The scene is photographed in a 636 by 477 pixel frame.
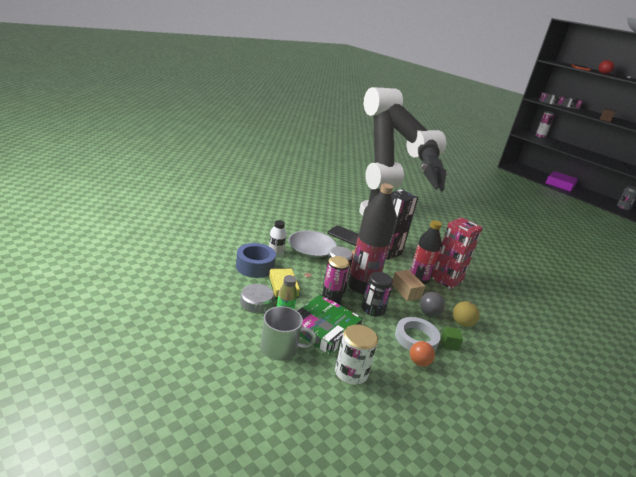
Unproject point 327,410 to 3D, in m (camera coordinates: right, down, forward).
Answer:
(0.018, 0.342, 0.911)

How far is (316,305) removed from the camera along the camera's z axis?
1.147 metres

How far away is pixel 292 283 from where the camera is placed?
106.9 centimetres

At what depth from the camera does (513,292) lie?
55.48 inches

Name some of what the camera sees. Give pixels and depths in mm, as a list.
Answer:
- ball (422, 354): 1031 mm
- can (335, 278): 1151 mm
- bowl (312, 243): 1473 mm
- cube (451, 339): 1113 mm

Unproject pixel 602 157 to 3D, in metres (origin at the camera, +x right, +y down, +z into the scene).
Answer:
(1.428, -0.410, 2.305)

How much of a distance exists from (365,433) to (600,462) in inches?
18.59

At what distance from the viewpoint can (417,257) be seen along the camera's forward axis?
52.93 inches

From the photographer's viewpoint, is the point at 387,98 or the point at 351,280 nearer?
the point at 351,280

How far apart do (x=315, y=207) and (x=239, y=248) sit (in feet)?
1.640

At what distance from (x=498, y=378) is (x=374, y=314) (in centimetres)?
32.4

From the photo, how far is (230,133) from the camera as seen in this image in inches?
92.00

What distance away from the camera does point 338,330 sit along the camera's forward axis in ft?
3.536

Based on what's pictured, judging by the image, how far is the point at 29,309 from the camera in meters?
1.026

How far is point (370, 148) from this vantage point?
97.82 inches

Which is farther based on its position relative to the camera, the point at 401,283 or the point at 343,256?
the point at 401,283

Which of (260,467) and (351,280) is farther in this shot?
(351,280)
